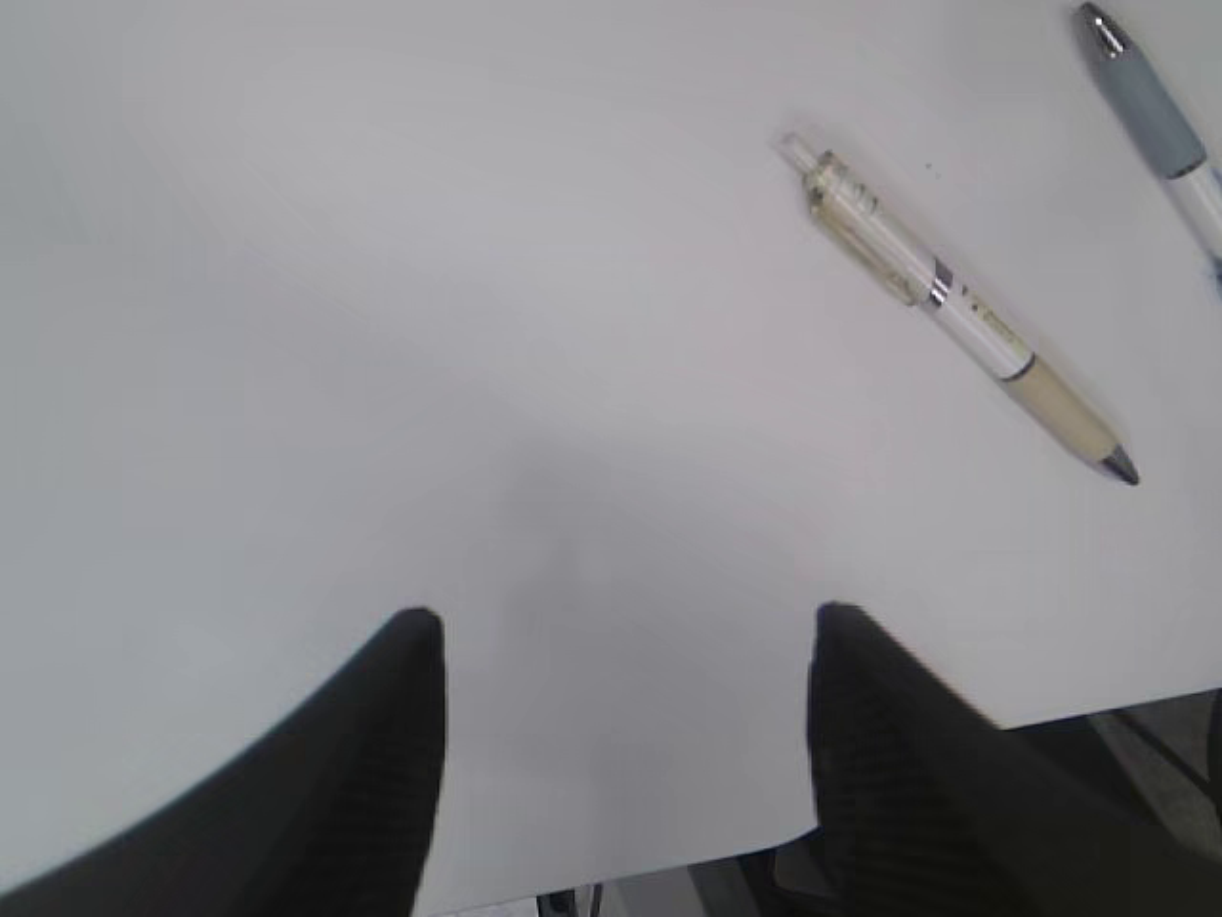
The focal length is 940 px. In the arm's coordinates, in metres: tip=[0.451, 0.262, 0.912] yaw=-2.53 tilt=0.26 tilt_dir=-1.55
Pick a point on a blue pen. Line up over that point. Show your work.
Blue pen: pixel (1127, 77)
Going straight down, the gripper lands at: (546, 454)
Gap right in the image: about 0.163 m
Gap up in the image: about 0.108 m
Image right, in the arm's axes = (cos(yaw), sin(yaw)) = (cos(-2.53), sin(-2.53)) = (-0.819, -0.574)
Image up, in the arm's axes = (-sin(yaw), cos(yaw)) = (0.574, -0.819)
Move = gap right * image right + gap up * image up = 0.163 * (-0.819, -0.574) + 0.108 * (0.574, -0.819) = (-0.072, -0.182) m
Target = tip + move = (0.451, 0.262) + (-0.072, -0.182) = (0.379, 0.080) m
Distance to move = sqrt((-0.072)^2 + (-0.182)^2) = 0.196 m
Already lined up (within 0.02 m)? 0.196 >= 0.02, so no
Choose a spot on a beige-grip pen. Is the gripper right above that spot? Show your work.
Beige-grip pen: pixel (842, 201)
Going straight down, the gripper lands at: (546, 454)
Gap right in the image: about 0.081 m
Gap up in the image: about 0.072 m
Image right, in the arm's axes = (cos(yaw), sin(yaw)) = (cos(-2.53), sin(-2.53)) = (-0.819, -0.574)
Image up, in the arm's axes = (-sin(yaw), cos(yaw)) = (0.574, -0.819)
Move = gap right * image right + gap up * image up = 0.081 * (-0.819, -0.574) + 0.072 * (0.574, -0.819) = (-0.025, -0.105) m
Target = tip + move = (0.451, 0.262) + (-0.025, -0.105) = (0.426, 0.157) m
Distance to move = sqrt((-0.025)^2 + (-0.105)^2) = 0.108 m
Lined up (within 0.02 m)? 0.108 >= 0.02, so no
